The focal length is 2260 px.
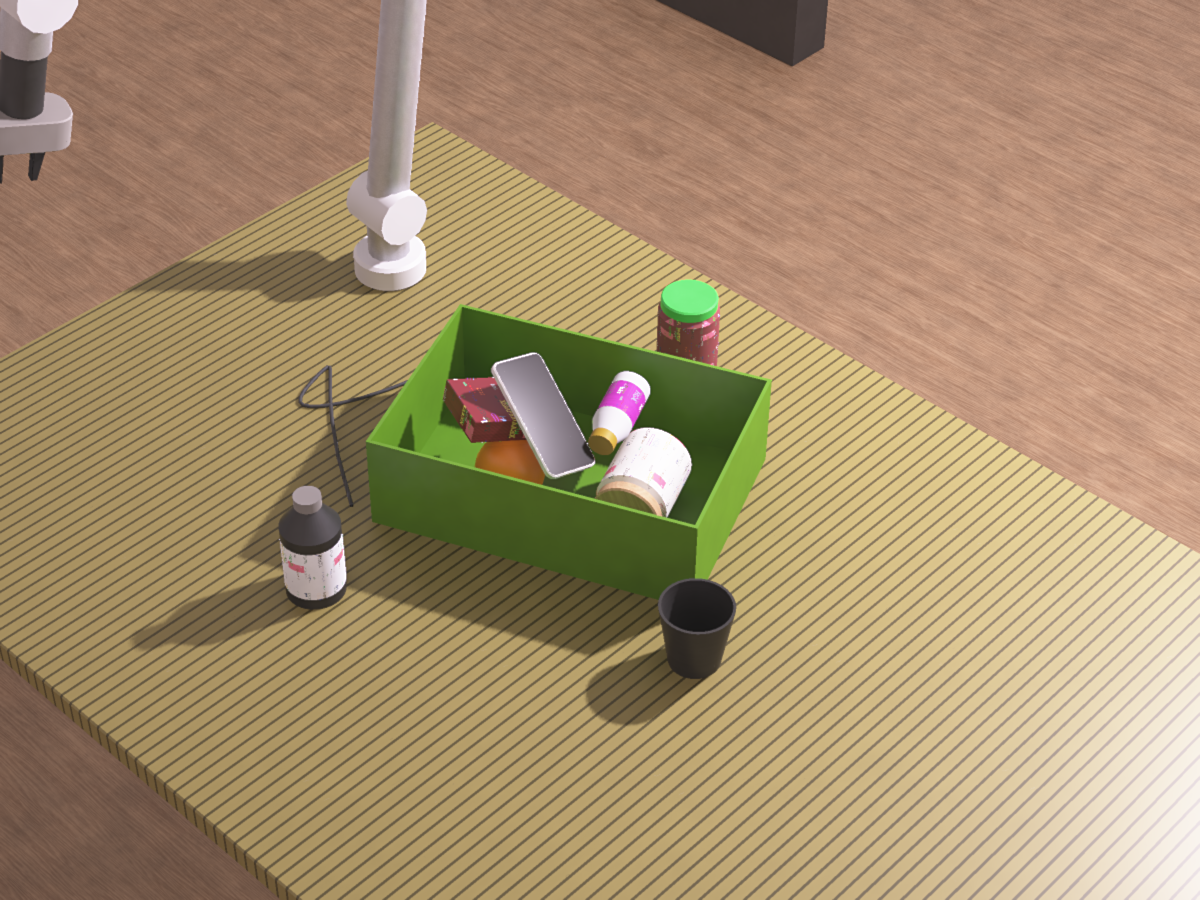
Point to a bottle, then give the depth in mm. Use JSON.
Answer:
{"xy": [618, 412], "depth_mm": 2524}

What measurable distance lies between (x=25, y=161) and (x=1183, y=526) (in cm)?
239.3

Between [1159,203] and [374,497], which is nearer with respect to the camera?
[374,497]

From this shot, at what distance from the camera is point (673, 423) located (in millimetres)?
2630

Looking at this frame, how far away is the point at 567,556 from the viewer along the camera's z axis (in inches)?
96.65

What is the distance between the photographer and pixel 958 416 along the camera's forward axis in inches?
158.47

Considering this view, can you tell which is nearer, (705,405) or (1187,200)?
(705,405)

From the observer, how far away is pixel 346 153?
4.622 m

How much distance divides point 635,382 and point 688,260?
72.12 inches

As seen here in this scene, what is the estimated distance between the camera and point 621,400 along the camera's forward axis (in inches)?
99.83

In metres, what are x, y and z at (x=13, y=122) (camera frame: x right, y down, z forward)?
(-0.606, -0.339, 2.340)

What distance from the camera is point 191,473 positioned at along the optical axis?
8.501ft

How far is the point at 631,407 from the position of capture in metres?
2.538

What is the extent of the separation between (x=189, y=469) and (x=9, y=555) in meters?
0.229

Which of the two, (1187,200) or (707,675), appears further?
(1187,200)

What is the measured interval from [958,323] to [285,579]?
2.095 m

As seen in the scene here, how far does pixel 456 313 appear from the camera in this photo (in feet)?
8.607

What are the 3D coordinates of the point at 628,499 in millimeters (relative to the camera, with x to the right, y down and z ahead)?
(31, 54, 2462)
